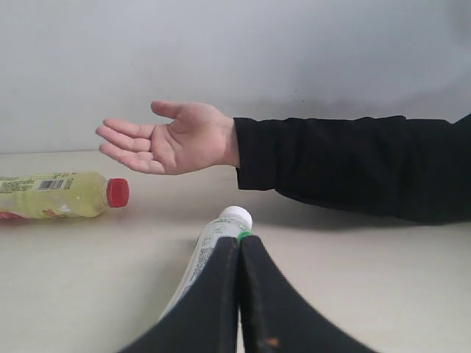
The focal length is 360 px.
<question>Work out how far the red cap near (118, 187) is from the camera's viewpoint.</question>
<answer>Close to 496 mm.</answer>
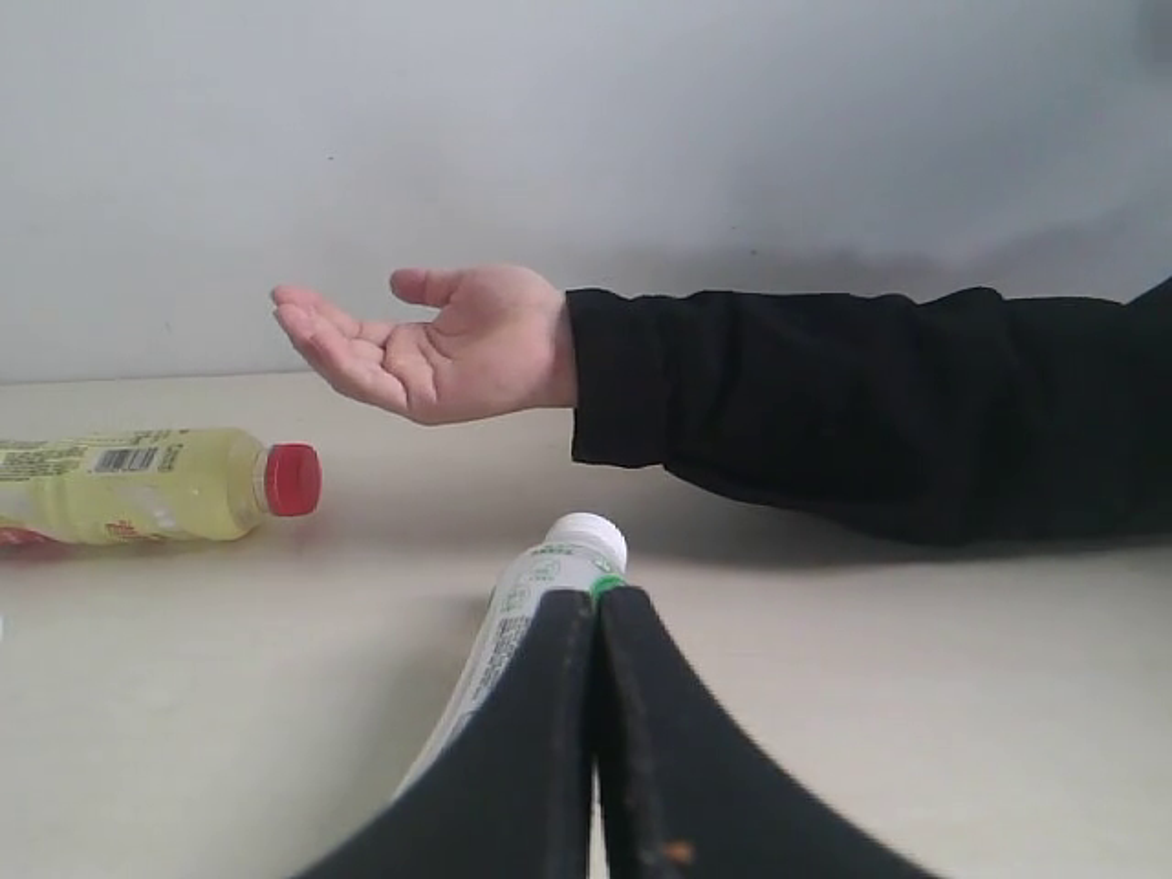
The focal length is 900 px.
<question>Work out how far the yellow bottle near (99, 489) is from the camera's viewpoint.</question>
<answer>Close to 479 mm.</answer>
